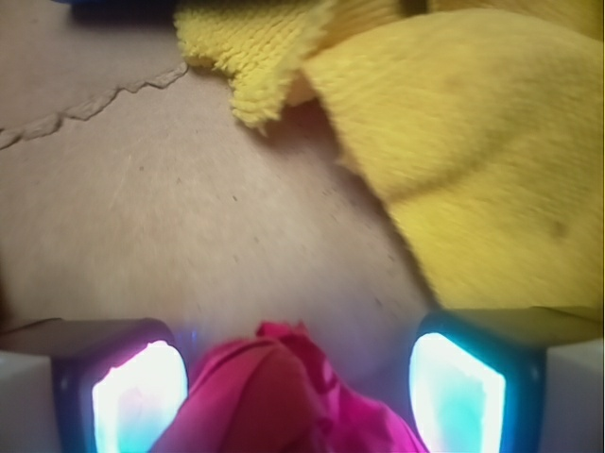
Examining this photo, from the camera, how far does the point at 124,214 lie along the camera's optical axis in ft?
0.243

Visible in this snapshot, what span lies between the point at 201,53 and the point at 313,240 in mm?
55

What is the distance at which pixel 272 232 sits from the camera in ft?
0.254

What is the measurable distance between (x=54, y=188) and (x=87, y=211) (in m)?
0.011

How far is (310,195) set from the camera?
81 millimetres

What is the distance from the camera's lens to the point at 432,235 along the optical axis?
0.232ft

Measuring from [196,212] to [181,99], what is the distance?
0.032m

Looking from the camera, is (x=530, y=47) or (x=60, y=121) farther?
(x=60, y=121)

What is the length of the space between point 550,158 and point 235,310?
7.7 centimetres

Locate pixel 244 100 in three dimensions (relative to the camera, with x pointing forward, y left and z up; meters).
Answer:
(0.076, 0.011, 0.032)

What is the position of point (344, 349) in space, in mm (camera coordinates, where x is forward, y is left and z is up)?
(74, -14, -29)

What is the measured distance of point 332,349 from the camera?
0.240 ft

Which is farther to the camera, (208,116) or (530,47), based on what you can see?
(208,116)

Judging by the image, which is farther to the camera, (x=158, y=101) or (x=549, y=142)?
(x=158, y=101)

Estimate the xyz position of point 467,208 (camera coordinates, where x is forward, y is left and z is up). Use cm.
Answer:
(6.9, -4.1, 0.5)

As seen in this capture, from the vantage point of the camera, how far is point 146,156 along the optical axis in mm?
78

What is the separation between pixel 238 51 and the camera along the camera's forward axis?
77mm

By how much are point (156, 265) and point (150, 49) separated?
60 mm

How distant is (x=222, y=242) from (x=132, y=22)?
70mm

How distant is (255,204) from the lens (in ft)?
0.258

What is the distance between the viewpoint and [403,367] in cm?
7.4
